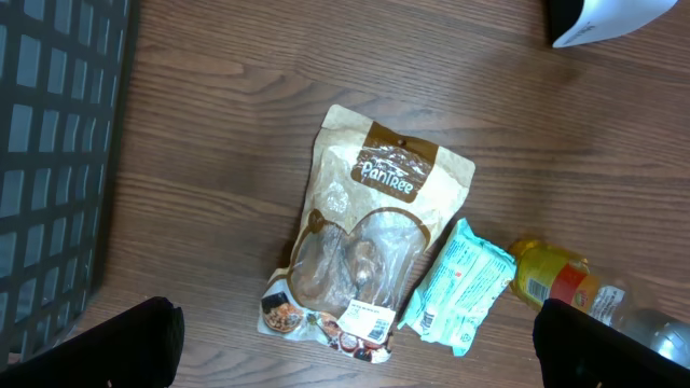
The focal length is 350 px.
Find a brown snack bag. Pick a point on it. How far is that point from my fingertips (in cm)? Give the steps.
Where the fingertips would meet: at (343, 319), depth ~ 9.5 cm
Brown snack bag: at (389, 181), depth ~ 33.7 cm
Ahead = object depth - fingertip depth = 33.7 - 9.5 = 24.2 cm
Right of the fingertips ~ 4.2 cm
Down from the fingertips ~ -4.7 cm
Distance = sqrt(ahead**2 + right**2 + down**2) = sqrt(24.2**2 + 4.2**2 + (-4.7)**2) = 25.0 cm
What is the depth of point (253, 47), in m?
0.331
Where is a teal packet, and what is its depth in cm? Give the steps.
Location: (468, 278)
Edge pixels: (428, 341), (489, 243)
Apparent span = sqrt((489 - 428)**2 + (341 - 243)**2) = 115 px
Real span ~ 11.6 cm
Distance = focal length * real span / apparent span = 350 * 11.6 / 115 = 35.3 cm
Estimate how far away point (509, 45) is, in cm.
35.0
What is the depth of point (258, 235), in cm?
34.8
